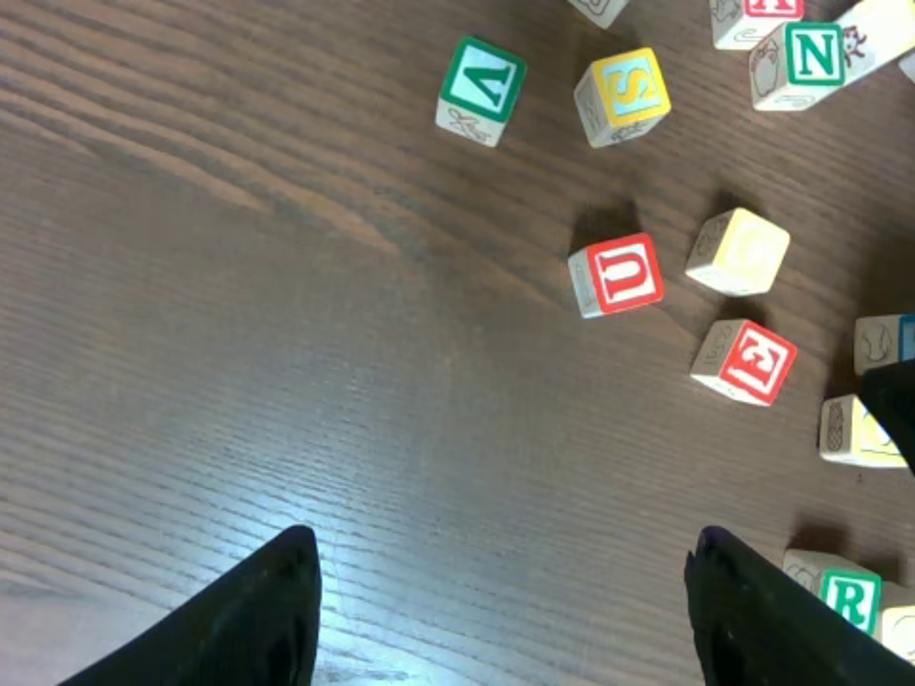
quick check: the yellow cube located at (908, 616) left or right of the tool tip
The answer is right.

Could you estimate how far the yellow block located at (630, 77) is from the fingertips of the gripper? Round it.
23 cm.

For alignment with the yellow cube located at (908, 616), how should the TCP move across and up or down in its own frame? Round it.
Move 19 cm right and 17 cm down.

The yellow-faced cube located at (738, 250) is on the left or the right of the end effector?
The yellow-faced cube located at (738, 250)? right.

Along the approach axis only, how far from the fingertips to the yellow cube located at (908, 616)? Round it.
13 cm forward.

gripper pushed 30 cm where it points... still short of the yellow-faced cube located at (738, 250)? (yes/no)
no

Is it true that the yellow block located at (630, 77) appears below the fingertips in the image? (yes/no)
No.

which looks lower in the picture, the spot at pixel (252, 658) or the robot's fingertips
In the picture, the spot at pixel (252, 658) appears lower than the robot's fingertips.

